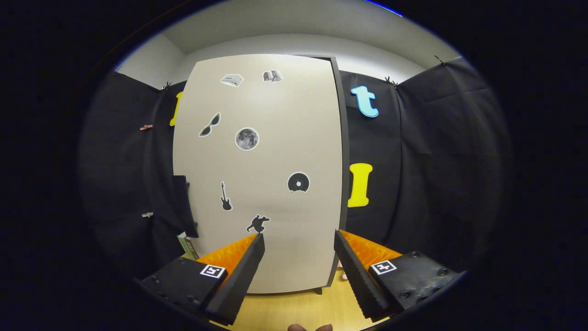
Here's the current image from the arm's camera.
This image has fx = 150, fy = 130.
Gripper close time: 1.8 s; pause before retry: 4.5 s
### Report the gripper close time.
1.8 s

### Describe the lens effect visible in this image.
Strong fisheye distortion with dark corners

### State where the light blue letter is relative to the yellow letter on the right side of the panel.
The light blue letter is above the yellow letter.

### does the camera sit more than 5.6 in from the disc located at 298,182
Yep

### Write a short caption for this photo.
Gripper facing a sticker-covered pale panel

